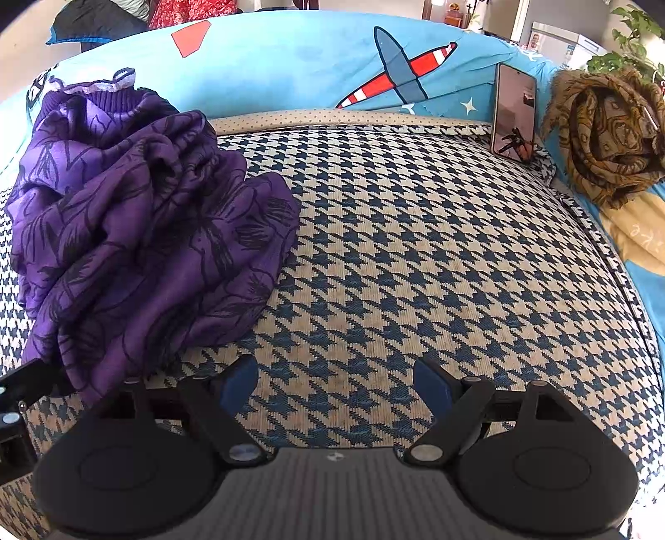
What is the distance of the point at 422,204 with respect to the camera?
289 mm

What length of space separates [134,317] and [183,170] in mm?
100

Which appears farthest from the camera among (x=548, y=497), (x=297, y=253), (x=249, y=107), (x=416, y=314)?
(x=249, y=107)

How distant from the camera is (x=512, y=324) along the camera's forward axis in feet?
0.699

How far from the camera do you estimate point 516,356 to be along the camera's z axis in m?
0.197

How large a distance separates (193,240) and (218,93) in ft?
1.045

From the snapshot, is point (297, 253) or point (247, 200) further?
point (297, 253)

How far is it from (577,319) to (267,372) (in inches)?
10.45

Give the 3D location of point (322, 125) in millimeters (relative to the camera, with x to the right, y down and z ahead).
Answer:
(-16, -223, 381)

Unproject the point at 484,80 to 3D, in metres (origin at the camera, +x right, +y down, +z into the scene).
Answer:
(0.234, -0.324, 0.360)

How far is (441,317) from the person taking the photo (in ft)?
0.712

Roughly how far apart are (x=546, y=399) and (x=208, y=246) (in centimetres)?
18.5

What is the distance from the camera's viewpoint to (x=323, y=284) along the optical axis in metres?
0.232

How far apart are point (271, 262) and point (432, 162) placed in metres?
0.238

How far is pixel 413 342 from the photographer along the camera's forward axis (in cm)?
20.6

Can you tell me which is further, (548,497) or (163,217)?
(163,217)

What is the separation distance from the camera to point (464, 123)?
1.289 feet

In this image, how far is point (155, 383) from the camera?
0.178m

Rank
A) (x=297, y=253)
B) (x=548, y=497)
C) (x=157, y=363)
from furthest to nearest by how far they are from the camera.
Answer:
1. (x=297, y=253)
2. (x=157, y=363)
3. (x=548, y=497)

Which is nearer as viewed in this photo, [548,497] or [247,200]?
[548,497]

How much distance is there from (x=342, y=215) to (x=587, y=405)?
0.269 m

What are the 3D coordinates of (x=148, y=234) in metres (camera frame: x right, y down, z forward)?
(-0.112, -0.033, 0.160)

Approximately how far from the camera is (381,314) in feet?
0.717
